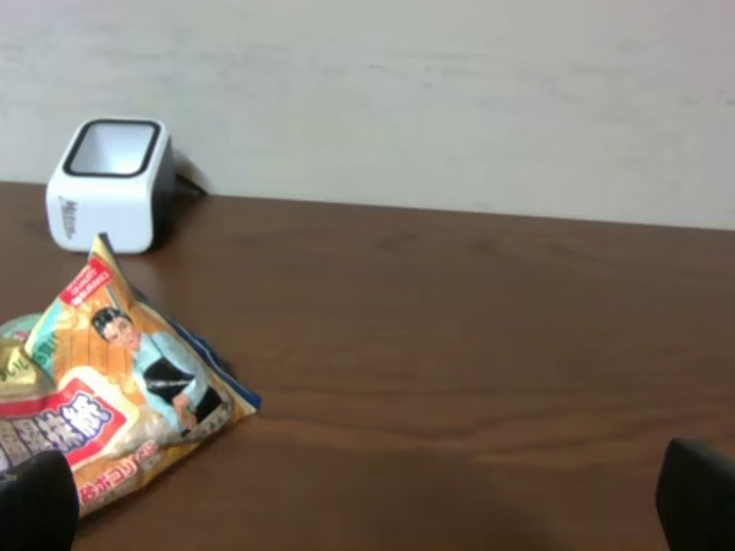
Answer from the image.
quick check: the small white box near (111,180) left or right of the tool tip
left
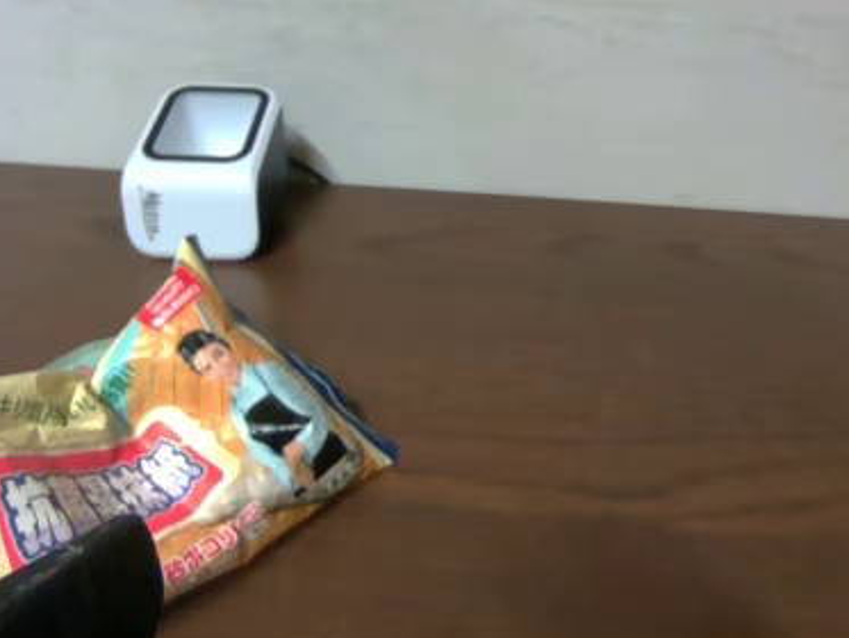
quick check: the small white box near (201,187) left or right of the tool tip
left
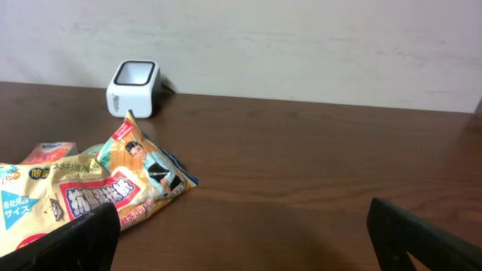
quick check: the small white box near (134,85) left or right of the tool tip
left
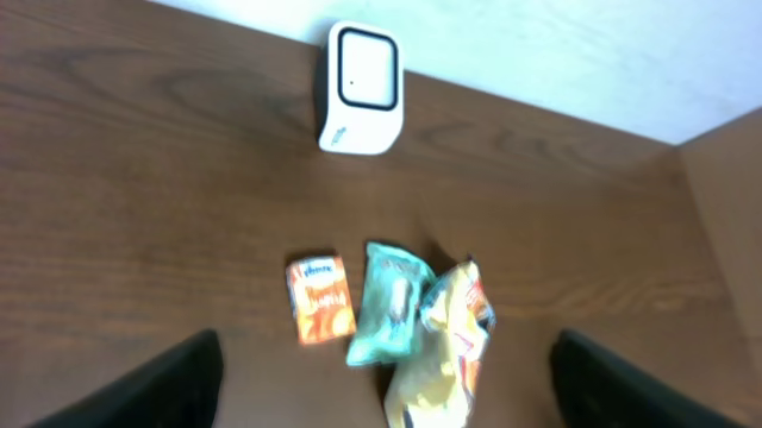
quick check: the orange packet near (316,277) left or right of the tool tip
left
